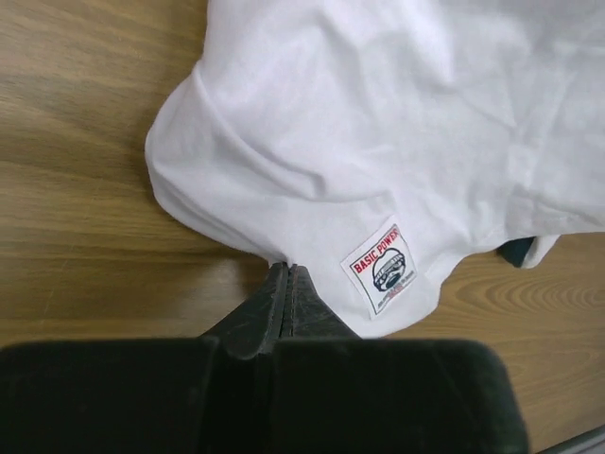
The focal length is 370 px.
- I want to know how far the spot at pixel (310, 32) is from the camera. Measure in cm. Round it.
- 14 cm
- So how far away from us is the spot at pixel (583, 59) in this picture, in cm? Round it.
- 19 cm
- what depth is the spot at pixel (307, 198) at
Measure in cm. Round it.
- 17 cm
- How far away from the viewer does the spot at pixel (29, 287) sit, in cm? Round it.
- 13 cm
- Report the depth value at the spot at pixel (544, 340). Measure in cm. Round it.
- 35 cm
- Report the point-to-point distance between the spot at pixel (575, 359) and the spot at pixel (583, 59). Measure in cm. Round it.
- 35 cm
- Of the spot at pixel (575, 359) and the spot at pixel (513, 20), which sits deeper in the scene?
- The spot at pixel (575, 359)
